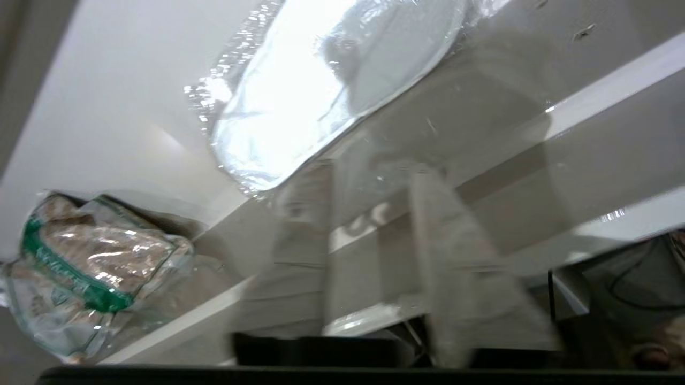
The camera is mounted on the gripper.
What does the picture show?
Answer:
A two-fingered gripper is near a flat white item in clear plastic, with a clear bag with a green band and brown contents on the left, among pale grey and white surfaces.
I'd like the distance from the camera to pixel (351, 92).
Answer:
10.7 inches.
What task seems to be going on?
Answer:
Reaching for a plastic-wrapped item
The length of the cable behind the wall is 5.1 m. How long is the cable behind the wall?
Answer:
The cable behind the wall is 5.1 m long.
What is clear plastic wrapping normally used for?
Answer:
It is used to keep things clean and protected while still letting them be seen.
